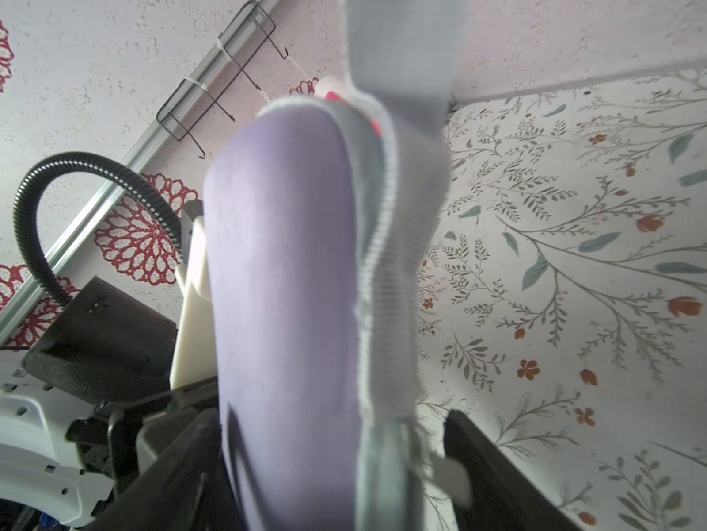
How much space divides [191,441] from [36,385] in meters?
0.209

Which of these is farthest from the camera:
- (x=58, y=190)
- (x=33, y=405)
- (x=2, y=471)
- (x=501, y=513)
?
(x=58, y=190)

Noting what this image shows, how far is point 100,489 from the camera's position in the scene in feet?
0.980

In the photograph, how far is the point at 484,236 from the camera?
37.5cm

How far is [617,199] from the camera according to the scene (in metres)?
0.294

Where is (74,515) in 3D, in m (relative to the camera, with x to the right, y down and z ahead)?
(-0.302, 0.252, 0.303)

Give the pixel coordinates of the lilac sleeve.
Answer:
(283, 284)

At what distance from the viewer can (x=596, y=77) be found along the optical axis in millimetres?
413

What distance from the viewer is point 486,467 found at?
0.074 m

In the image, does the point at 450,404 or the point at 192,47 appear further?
the point at 192,47

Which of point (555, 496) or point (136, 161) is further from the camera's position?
point (136, 161)

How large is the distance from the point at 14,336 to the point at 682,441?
0.884 m

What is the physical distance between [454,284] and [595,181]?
0.168 metres

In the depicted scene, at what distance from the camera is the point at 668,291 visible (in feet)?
0.761

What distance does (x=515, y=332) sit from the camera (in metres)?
0.285

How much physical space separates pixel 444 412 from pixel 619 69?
0.454m

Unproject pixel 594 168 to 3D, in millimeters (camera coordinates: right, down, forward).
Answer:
(252, -95, 329)

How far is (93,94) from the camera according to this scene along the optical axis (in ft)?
1.475
